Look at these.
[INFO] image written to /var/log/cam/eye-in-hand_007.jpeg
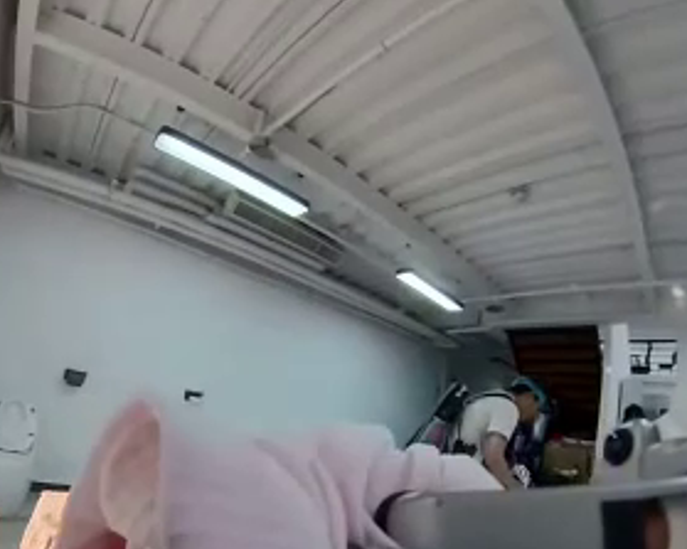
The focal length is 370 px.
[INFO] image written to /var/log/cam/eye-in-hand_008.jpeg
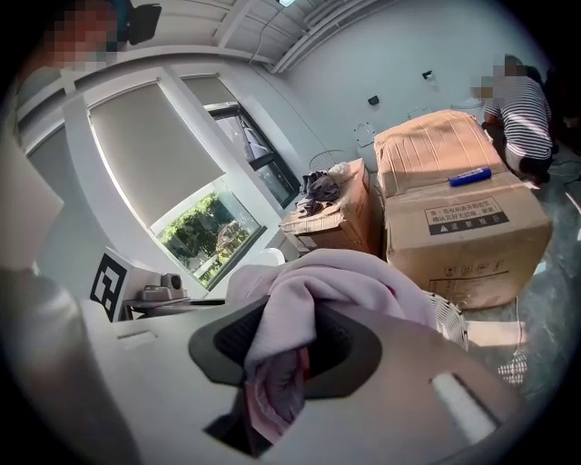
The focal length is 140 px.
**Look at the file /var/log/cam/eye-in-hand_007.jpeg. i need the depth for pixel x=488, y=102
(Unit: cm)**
Approx. 210 centimeters

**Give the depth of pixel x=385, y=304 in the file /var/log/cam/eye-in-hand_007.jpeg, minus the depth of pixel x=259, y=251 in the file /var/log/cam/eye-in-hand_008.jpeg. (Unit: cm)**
384 centimeters

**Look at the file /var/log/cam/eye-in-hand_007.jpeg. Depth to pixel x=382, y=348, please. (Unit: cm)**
Approx. 519 centimeters

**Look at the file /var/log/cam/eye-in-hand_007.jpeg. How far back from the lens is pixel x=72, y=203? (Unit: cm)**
Approx. 277 centimeters

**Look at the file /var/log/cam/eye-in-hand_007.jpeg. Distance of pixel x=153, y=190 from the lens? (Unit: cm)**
Approx. 291 centimeters

